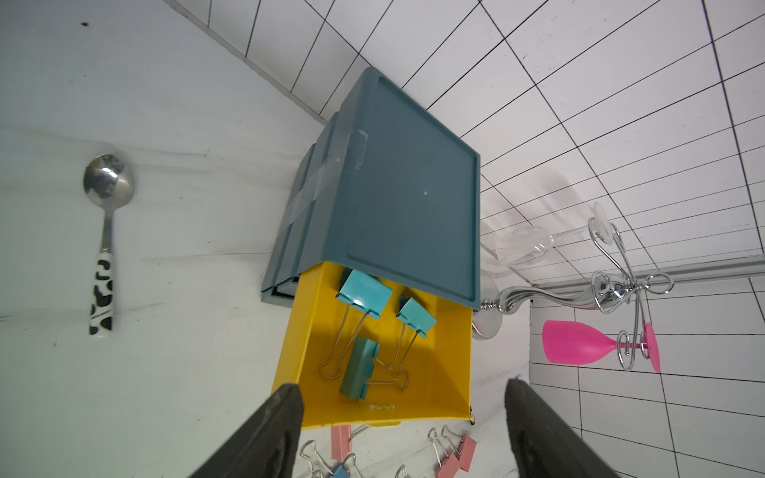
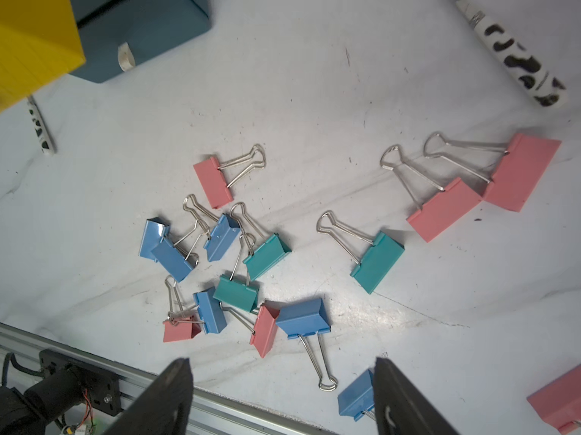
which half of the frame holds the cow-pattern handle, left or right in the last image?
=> right
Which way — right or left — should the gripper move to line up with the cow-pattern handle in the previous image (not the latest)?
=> left
